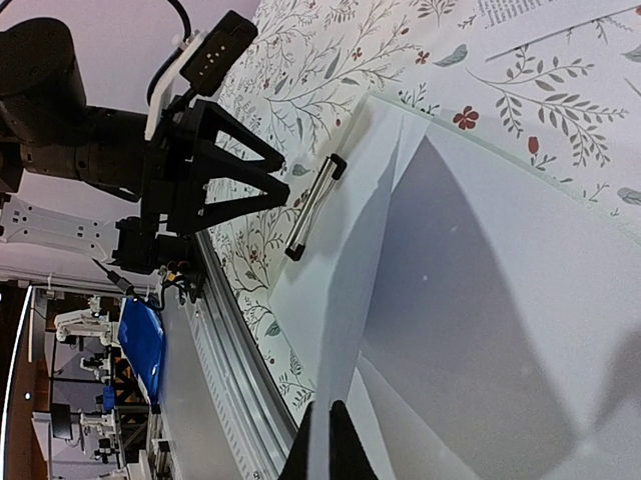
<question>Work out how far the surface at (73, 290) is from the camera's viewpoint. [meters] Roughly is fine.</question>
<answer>0.69 m</answer>
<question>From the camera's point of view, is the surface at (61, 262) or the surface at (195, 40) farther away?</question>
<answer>the surface at (61, 262)</answer>
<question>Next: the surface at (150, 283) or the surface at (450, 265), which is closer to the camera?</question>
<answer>the surface at (450, 265)</answer>
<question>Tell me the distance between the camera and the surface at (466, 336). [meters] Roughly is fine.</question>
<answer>0.17 m</answer>
